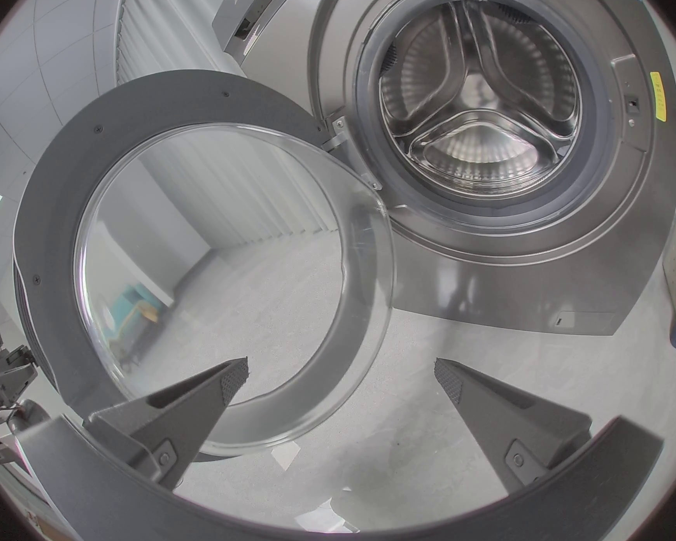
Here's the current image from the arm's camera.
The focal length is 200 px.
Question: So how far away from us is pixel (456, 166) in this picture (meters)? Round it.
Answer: The camera is 0.42 meters from pixel (456, 166).

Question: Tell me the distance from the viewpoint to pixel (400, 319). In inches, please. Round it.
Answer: It's roughly 24 inches from the lens.

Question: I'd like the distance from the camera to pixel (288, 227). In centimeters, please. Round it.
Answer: It's about 159 centimeters away.

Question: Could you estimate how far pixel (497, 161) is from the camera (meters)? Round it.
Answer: Somewhere near 0.36 meters.

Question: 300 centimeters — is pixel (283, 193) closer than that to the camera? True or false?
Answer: true

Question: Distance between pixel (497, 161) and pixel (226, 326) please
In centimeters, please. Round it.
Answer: Around 144 centimeters, point to point.

